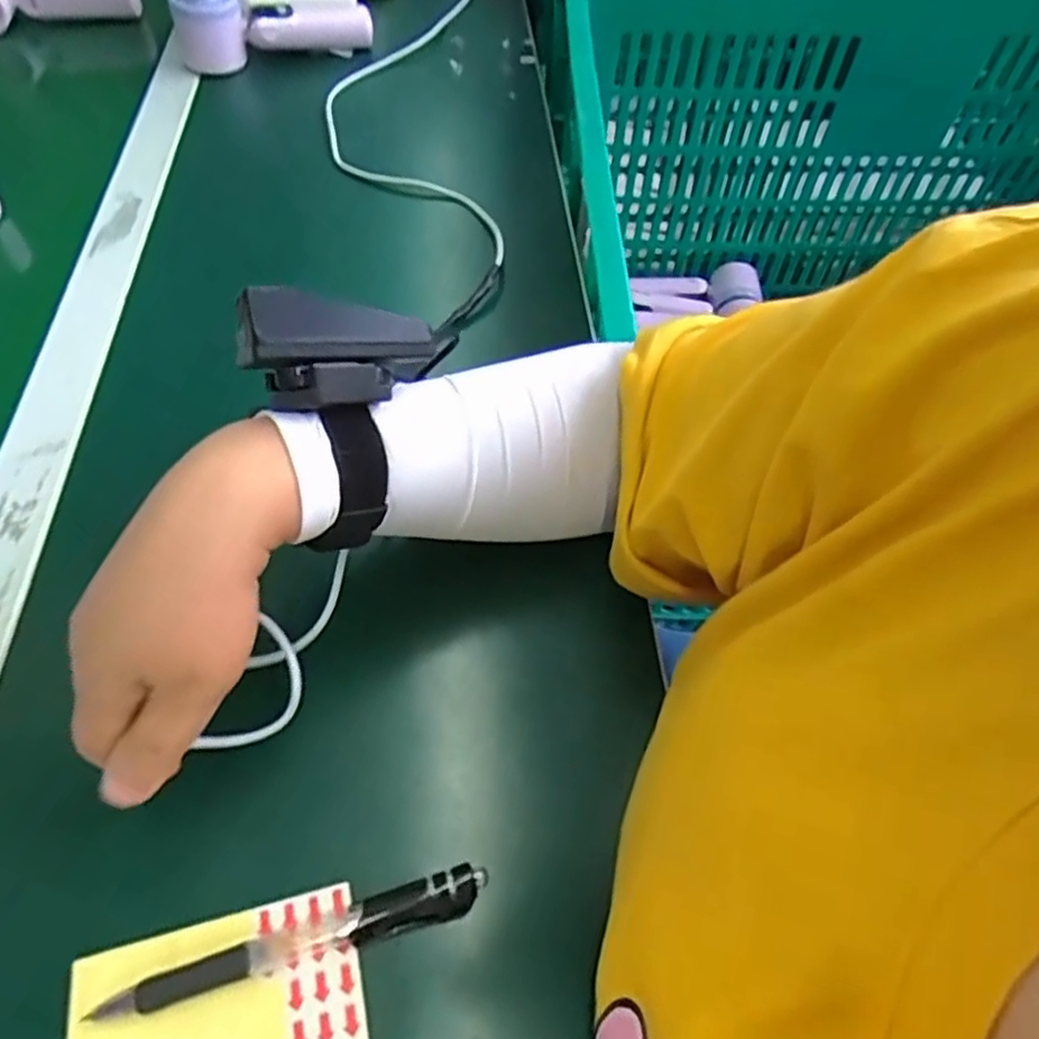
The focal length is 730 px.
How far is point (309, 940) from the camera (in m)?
0.259
